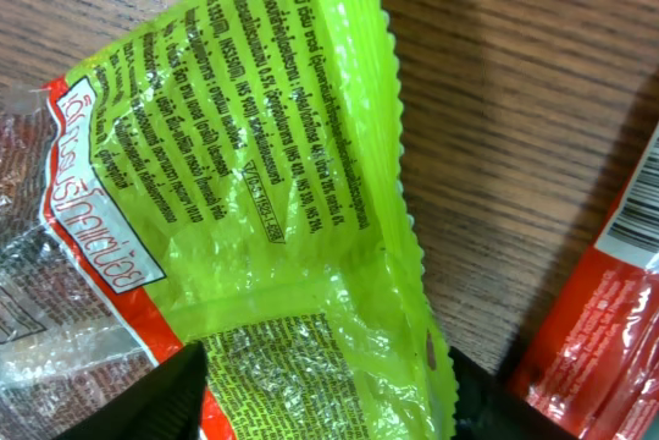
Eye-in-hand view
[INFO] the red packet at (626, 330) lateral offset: Right 6.8 centimeters
